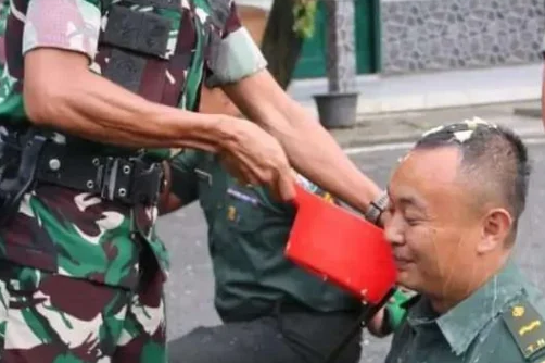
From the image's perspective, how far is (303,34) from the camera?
38.6 ft

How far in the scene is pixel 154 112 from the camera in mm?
2529

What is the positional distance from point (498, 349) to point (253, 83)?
1.08m

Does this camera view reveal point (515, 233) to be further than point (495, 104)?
No

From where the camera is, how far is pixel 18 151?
8.78ft

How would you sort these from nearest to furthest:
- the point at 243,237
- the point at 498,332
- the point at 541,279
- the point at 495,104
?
the point at 498,332, the point at 243,237, the point at 541,279, the point at 495,104

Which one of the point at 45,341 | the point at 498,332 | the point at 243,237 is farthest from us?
the point at 243,237

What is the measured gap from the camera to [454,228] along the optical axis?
7.56ft

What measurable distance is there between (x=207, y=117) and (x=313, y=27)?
967 centimetres

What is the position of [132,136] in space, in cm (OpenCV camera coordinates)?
(-25, -8, 254)

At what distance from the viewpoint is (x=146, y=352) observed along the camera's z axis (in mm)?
2880

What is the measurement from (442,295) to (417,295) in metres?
0.41

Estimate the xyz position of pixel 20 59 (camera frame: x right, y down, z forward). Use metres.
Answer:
(-0.47, -0.22, 2.65)

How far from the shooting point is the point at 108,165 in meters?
2.70

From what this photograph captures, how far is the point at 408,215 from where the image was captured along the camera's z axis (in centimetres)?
234

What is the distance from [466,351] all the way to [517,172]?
302 mm

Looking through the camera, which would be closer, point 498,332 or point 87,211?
point 498,332

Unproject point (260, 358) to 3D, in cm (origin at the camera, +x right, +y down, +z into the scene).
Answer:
(-3, 43, 357)

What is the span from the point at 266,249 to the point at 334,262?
3.09 feet

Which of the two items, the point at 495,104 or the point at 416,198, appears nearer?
the point at 416,198

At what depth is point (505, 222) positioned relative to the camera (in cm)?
233

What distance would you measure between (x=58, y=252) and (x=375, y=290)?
58 centimetres

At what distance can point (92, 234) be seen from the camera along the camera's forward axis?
2685mm
